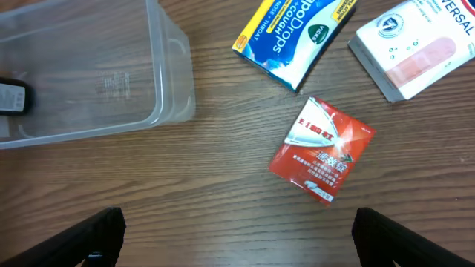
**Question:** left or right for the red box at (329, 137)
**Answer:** Right.

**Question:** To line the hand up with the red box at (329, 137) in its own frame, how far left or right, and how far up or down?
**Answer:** Right by 9.0 cm, then down by 3.0 cm.

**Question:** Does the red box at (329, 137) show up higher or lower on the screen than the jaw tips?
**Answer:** Higher.

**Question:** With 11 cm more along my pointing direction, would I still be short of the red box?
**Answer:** Yes.

